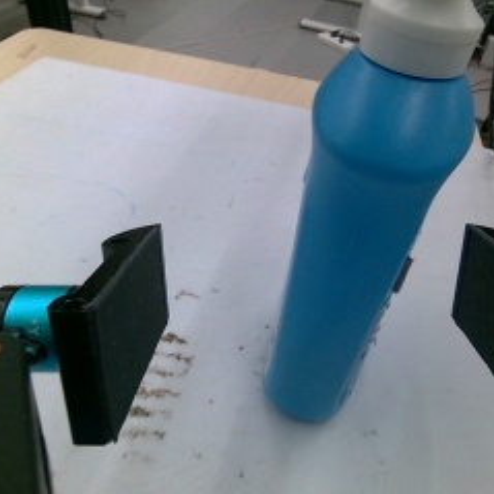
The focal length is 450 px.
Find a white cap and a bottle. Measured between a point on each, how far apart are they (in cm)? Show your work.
White cap: pixel (420, 32), depth ≈ 11.8 cm
Bottle: pixel (393, 106), depth ≈ 12.6 cm
Offset in the image plane ≈ 1.8 cm
Depth offset = 12.6 - 11.8 = 0.8 cm
Distance = sqrt(offset in the image plane^2 + depth offset^2) = sqrt(1.8^2 + 0.8^2) = 2.0 cm
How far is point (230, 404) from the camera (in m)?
0.23
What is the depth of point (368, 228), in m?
0.14
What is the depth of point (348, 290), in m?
0.16
